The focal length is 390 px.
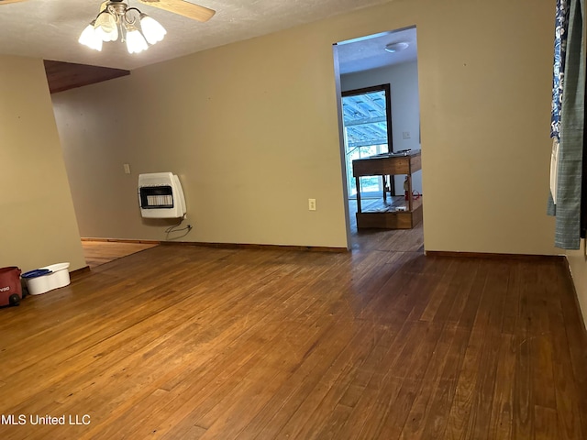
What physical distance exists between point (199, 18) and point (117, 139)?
2.93 metres

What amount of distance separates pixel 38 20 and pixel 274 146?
2.06 meters

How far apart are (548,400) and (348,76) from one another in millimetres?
5909

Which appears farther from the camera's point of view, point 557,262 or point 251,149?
point 251,149

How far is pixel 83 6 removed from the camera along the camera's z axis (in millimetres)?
2578

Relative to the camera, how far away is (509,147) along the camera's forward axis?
2.90 m

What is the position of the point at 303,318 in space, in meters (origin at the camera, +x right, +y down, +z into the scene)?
(0.06, 0.60, 2.35)

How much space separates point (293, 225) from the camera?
12.9 feet

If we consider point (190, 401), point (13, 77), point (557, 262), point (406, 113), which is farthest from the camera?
point (406, 113)

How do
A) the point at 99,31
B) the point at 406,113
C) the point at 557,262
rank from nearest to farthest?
the point at 99,31 → the point at 557,262 → the point at 406,113

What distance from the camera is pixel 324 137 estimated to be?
358 centimetres

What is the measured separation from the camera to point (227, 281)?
3.17 metres

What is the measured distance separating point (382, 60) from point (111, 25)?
444 centimetres

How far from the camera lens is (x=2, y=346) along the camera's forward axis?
7.82 feet

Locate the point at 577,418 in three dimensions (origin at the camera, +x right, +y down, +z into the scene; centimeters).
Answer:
(98, 69, 135)

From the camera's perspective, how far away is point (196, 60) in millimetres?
4055

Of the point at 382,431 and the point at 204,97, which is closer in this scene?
the point at 382,431

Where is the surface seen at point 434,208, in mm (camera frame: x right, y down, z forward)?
(1179, -96, 3252)

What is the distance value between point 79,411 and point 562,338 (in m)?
2.22

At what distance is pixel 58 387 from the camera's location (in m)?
1.86

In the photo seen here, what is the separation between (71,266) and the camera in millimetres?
3844

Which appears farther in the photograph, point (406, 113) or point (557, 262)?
point (406, 113)

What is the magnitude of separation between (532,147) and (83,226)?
552cm
